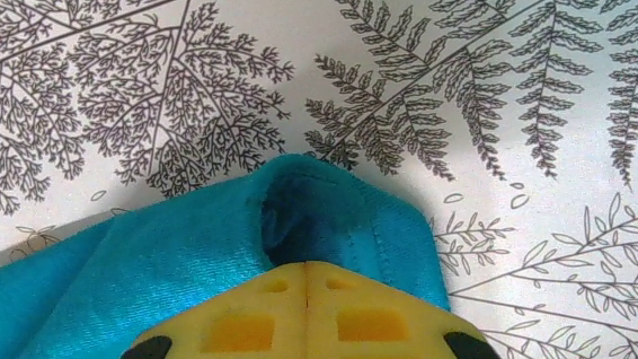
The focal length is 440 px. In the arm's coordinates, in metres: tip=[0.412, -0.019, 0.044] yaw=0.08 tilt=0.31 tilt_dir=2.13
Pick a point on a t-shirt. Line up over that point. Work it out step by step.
T-shirt: pixel (320, 206)
Where the gripper would land: (315, 245)
Gap right in the image ≈ 0.001 m
Gap up in the image ≈ 0.009 m
Image right, in the arm's axes = (cos(yaw), sin(yaw)) = (cos(0.08), sin(0.08)) = (0.997, 0.080)
Image up, in the arm's axes = (-sin(yaw), cos(yaw)) = (-0.080, 0.997)
Move = gap right × image right + gap up × image up = 0.001 × (0.997, 0.080) + 0.009 × (-0.080, 0.997) = (0.000, 0.009) m
New position = tip + move = (0.412, -0.019) + (0.000, 0.009) = (0.412, -0.010) m
Length of the move = √(0.000² + 0.009²) = 0.009 m
Lined up to begin with (within 0.02 m)? 0.009 < 0.02, so yes
